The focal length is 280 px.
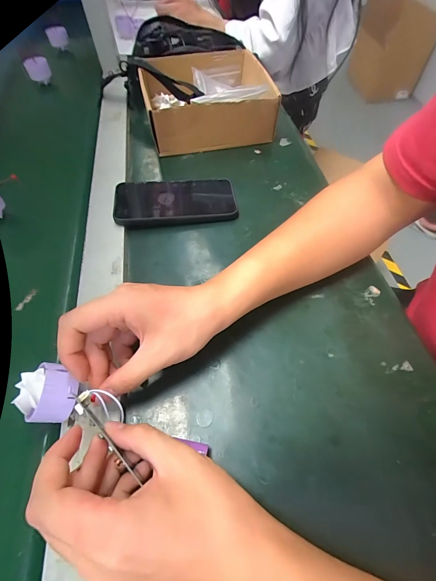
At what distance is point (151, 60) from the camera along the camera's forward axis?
47.9 centimetres

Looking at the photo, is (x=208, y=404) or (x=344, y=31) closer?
(x=208, y=404)

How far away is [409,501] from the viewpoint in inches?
8.41

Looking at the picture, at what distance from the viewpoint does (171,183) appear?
1.303 ft

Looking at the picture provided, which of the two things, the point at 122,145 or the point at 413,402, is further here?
the point at 122,145

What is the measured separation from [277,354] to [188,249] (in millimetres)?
168

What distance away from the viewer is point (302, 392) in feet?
0.861

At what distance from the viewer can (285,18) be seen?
614 millimetres

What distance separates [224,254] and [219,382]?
0.158 meters

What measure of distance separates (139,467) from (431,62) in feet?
8.820

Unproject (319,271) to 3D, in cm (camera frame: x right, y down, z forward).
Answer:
(10.8, -2.1, 30.3)

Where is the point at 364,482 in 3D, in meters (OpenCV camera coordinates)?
(0.114, 0.149, 0.221)

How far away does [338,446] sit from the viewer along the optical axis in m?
0.236

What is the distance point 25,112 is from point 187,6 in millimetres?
432

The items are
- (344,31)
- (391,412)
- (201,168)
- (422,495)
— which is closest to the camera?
(422,495)

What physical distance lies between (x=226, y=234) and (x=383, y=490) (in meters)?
0.299

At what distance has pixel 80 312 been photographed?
0.208m

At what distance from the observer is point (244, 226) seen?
0.381 meters

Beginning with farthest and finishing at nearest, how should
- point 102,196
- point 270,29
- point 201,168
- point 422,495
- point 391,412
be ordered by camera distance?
1. point 270,29
2. point 201,168
3. point 102,196
4. point 391,412
5. point 422,495

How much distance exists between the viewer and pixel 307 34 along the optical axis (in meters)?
0.680

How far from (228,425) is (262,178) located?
351mm

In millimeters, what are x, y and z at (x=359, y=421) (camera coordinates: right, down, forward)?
(124, 114, 247)
